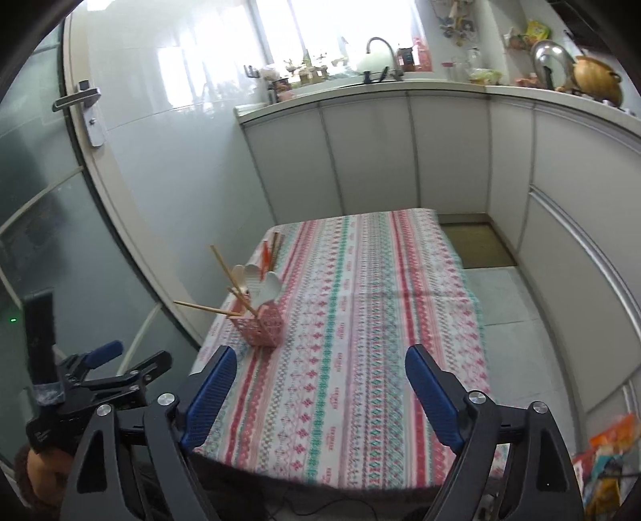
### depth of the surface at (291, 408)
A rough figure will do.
39 centimetres

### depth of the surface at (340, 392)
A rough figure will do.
39 centimetres

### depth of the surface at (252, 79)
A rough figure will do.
107 centimetres

